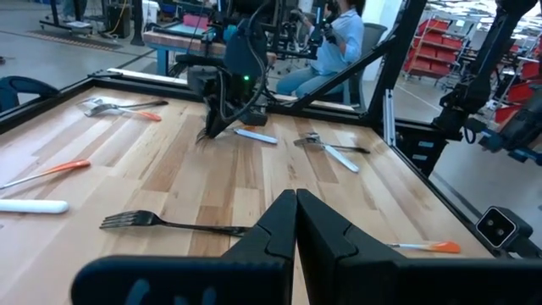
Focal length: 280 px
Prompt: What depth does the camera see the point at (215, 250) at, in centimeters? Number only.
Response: 30.1

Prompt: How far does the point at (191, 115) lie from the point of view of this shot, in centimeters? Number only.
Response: 61.6

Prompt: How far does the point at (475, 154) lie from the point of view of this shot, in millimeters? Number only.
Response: 3292

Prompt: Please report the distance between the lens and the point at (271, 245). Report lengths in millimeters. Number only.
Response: 63

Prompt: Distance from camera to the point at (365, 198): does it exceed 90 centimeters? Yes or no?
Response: No

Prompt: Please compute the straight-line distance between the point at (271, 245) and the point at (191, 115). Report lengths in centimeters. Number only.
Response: 59.2

